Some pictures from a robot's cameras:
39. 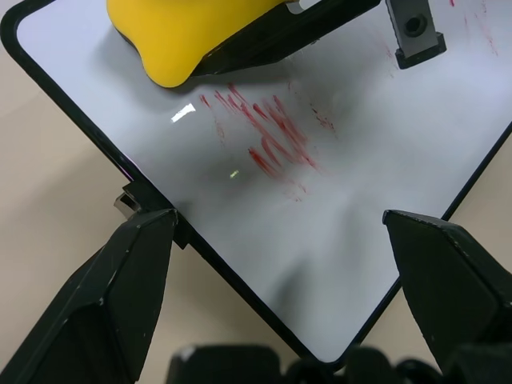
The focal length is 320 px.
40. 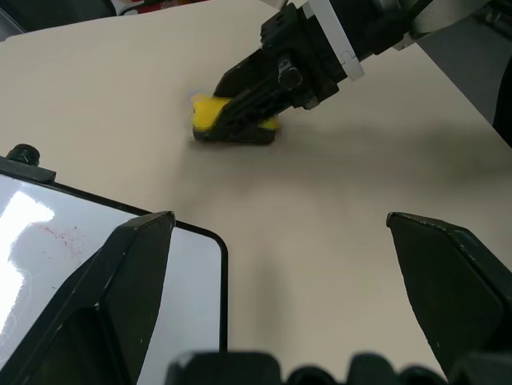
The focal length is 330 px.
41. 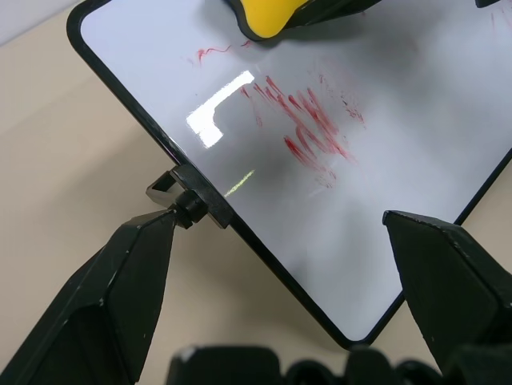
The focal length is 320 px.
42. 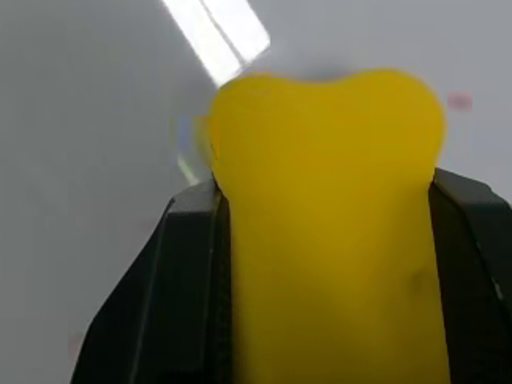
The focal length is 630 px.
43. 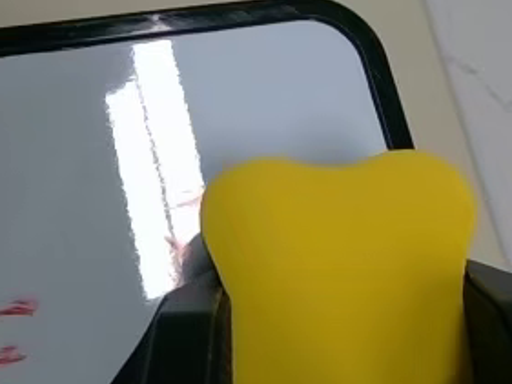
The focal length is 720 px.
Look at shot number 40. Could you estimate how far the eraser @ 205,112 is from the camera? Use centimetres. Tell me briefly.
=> The camera is 25.6 cm from the eraser @ 205,112.
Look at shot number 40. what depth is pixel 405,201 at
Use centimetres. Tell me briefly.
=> Estimated at 21.9 cm.
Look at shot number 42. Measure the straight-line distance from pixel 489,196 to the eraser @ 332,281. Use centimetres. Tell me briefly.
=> The distance is about 2.4 cm.
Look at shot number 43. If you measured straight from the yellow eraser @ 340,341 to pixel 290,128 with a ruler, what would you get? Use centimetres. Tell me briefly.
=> They're about 3.7 cm apart.
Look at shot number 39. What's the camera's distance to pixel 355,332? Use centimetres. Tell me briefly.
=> Depth: 13.2 cm.
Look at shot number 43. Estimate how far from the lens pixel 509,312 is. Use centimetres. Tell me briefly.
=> I'd estimate 7.8 cm.
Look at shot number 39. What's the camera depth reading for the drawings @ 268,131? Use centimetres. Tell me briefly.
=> Estimated at 13.5 cm.
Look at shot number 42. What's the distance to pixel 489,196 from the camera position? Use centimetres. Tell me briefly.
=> Roughly 8.5 cm.
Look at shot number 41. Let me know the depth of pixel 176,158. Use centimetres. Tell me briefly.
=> The depth is 12.5 cm.
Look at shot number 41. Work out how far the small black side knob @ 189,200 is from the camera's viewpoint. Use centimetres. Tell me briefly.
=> It's 12.3 cm away.
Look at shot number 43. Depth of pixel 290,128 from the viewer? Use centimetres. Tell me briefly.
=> Estimated at 11.0 cm.
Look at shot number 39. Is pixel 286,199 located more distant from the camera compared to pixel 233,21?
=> Yes.
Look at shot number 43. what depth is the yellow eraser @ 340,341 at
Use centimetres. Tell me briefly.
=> Depth: 8.6 cm.
